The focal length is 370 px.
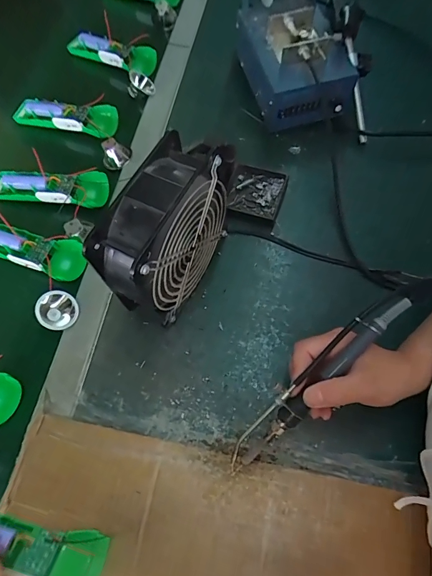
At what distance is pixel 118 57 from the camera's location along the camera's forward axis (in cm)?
51.1

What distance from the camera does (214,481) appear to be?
0.34 meters

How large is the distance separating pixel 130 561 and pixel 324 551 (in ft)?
0.54

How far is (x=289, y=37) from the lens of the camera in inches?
15.61

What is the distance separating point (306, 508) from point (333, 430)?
7.3 centimetres

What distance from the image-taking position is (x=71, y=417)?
0.38 meters

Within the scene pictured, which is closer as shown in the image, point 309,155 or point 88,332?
point 88,332

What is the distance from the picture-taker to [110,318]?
413mm

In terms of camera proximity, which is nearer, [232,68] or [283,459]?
[283,459]

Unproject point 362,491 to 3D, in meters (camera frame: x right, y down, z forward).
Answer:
(0.130, 0.181, 0.324)

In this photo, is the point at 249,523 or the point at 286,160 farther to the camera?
the point at 286,160

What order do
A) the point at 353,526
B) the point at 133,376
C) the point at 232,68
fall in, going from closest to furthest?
the point at 353,526 < the point at 133,376 < the point at 232,68

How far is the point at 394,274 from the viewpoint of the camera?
0.40 m

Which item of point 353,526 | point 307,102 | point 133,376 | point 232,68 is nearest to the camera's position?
point 353,526

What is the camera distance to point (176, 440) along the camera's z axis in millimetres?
361

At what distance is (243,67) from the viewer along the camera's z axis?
488mm

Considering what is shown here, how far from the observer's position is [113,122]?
1.651 feet

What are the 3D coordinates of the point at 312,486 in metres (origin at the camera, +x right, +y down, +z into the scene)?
(0.088, 0.181, 0.332)

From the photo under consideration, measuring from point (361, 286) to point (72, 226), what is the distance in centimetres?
34.4

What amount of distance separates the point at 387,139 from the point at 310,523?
0.42 m

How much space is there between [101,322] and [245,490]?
22.7 centimetres

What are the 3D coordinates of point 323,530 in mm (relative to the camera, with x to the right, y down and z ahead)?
(93, 210, 317)

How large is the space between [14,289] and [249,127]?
401 millimetres
